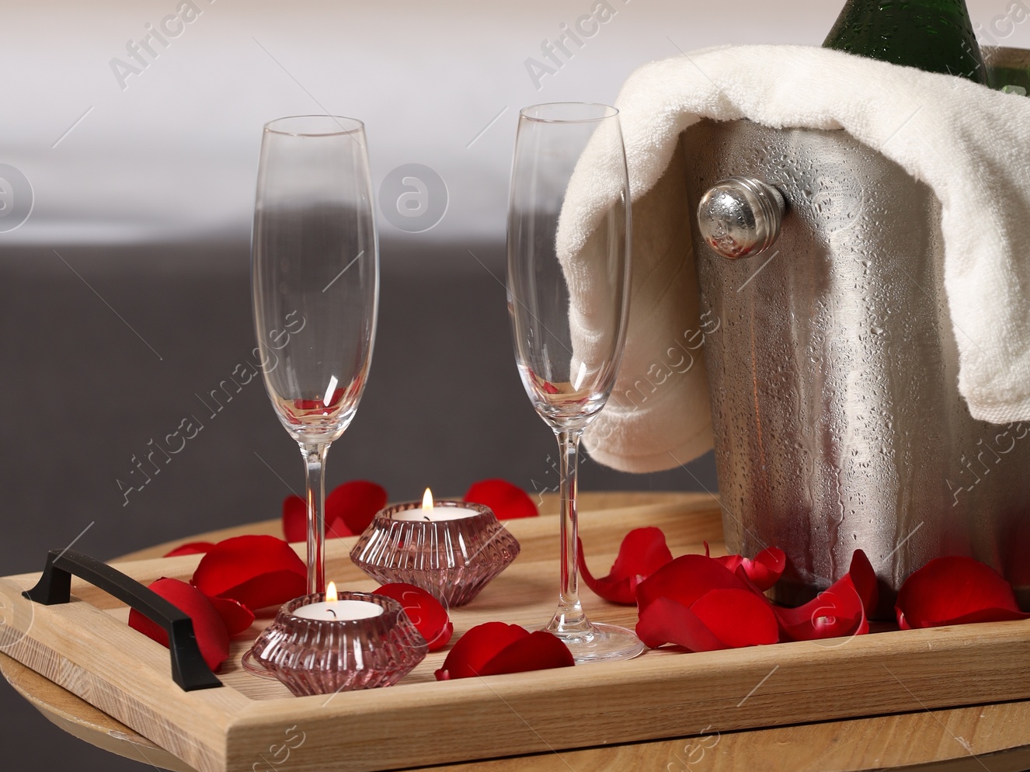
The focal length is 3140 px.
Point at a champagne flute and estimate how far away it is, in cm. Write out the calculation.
Position in the image: (568, 308)
Edges: (563, 101), (580, 660)
Span in pixels = sqrt((580 - 563)^2 + (660 - 101)^2) = 559 px
Actual span ≈ 22.1 cm
Depth = focal length * actual span / span in pixels = 3140 * 22.1 / 559 = 124.1 cm
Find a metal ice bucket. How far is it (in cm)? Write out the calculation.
Position in the image: (885, 362)
Edges: (819, 133), (1025, 608)
Span in pixels = sqrt((1025 - 819)^2 + (608 - 133)^2) = 518 px
Actual span ≈ 20.3 cm
Depth = focal length * actual span / span in pixels = 3140 * 20.3 / 518 = 123.1 cm
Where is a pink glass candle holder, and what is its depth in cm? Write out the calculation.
Position in the image: (338, 644)
Edges: (246, 653), (422, 638)
Span in pixels = sqrt((422 - 246)^2 + (653 - 638)^2) = 177 px
Actual span ≈ 6.6 cm
Depth = focal length * actual span / span in pixels = 3140 * 6.6 / 177 = 117.1 cm
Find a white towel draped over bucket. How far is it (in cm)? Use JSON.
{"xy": [999, 230], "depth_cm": 118.5}
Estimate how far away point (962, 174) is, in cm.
118.5
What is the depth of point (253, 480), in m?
1.776
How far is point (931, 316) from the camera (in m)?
1.209
